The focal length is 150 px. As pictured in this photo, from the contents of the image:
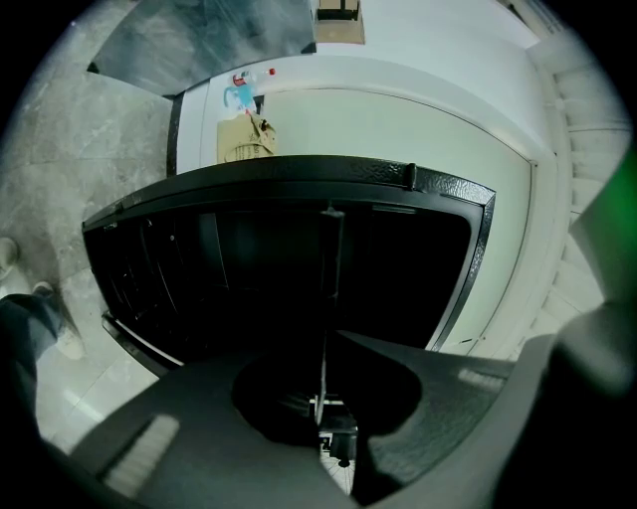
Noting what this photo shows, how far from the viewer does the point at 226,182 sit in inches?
4.39

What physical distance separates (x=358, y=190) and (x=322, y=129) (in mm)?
664

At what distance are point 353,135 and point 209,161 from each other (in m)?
0.643

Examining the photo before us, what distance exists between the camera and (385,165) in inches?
3.80

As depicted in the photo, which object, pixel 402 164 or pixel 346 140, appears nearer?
pixel 402 164

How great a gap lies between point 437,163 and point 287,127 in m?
0.751

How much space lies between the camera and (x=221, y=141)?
478mm

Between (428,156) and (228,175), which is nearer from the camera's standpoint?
(228,175)

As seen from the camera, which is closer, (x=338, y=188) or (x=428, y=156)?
(x=338, y=188)

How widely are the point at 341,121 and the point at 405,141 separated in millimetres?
316

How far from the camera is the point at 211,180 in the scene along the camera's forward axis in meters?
0.110

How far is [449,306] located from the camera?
12.9 centimetres

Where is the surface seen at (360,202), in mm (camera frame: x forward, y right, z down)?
(119, 35, -44)

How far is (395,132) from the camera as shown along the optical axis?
0.547 meters

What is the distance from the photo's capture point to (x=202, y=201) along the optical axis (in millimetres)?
126

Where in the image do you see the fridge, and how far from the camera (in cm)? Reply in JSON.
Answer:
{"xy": [447, 187], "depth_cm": 9.6}

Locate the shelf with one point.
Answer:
[329, 268]

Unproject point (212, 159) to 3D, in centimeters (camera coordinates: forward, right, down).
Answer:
(49.8, -45.4, -40.8)

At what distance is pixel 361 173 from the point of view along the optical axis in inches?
3.94
